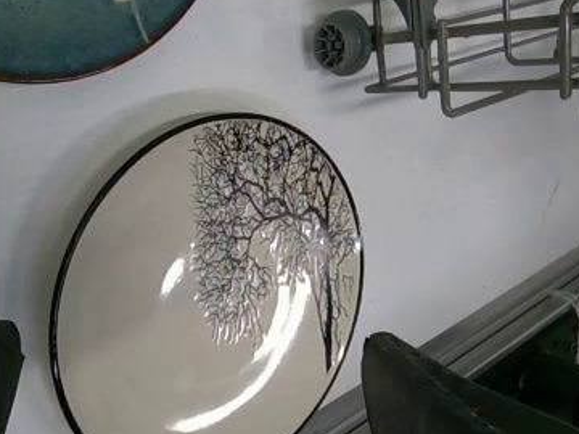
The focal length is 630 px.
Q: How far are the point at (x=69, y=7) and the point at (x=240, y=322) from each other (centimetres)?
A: 20.1
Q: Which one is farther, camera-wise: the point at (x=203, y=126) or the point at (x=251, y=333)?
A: point at (x=251, y=333)
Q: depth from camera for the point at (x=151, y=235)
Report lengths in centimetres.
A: 32.7
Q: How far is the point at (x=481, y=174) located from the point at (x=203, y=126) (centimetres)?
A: 29.5
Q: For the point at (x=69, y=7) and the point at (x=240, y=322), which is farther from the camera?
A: point at (x=240, y=322)
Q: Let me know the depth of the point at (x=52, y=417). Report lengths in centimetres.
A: 30.2
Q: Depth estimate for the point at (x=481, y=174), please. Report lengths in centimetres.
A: 53.9
